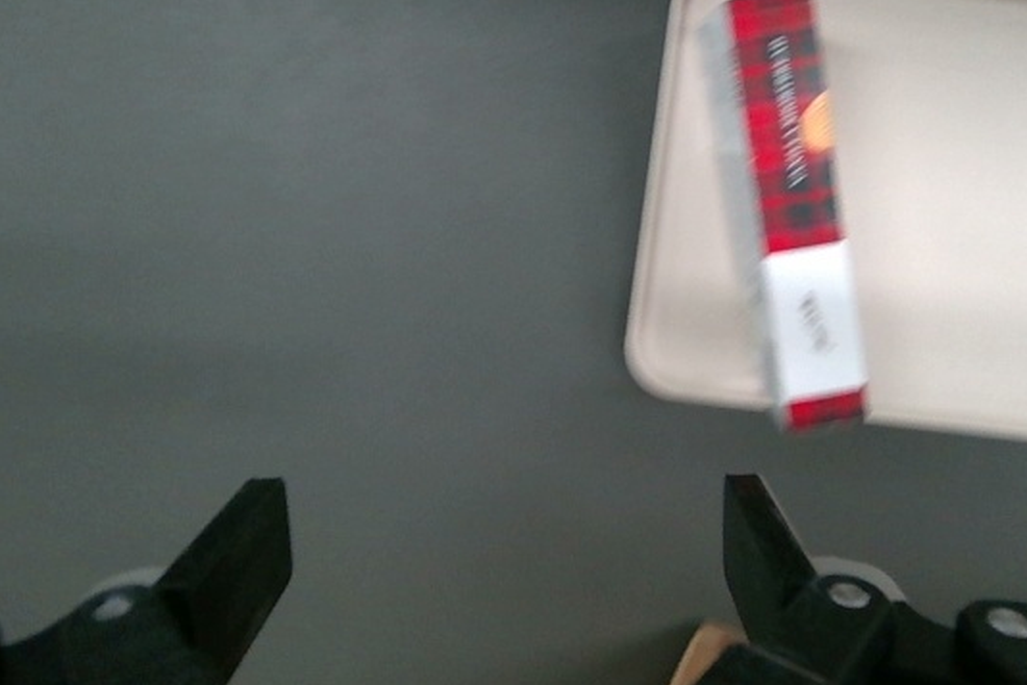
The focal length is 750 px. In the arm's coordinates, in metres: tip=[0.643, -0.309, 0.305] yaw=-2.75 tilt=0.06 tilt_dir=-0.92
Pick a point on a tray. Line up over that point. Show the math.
Tray: pixel (1001, 106)
Spot straight below the gripper: (540, 273)
Offset right in the image ≈ 0.275 m
Offset up in the image ≈ 0.098 m
Image right, in the arm's axes = (cos(yaw), sin(yaw)) = (cos(-2.75), sin(-2.75)) = (-0.924, -0.382)
Image up, in the arm's axes = (-sin(yaw), cos(yaw)) = (0.382, -0.924)
Move = offset right · image right + offset up · image up = 0.275 · (-0.924, -0.382) + 0.098 · (0.382, -0.924) = (-0.217, -0.196) m
Target = tip + move = (0.643, -0.309) + (-0.217, -0.196) = (0.426, -0.505) m
Length of the move = √((-0.217)² + (-0.196)²) = 0.292 m
Lined up before the move (within 0.02 m)? 0.292 ≥ 0.02, so no
